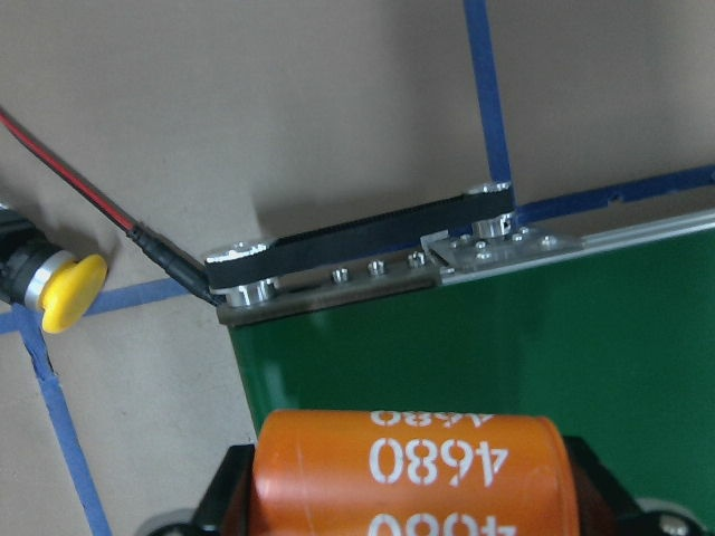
Need to align with the yellow button: what's my horizontal and vertical correction (millimeters)? No need to be exact. Leave out the unit. Count left and up as positive.
(133, 45)
What's the distance from the claw tips to the orange cylinder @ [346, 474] (millimeters)? No need to be exact. Leave out the unit.
37
how much further forward from the gripper tips to the yellow button
In millimeters, please. No need to be exact. Leave out the unit.
63
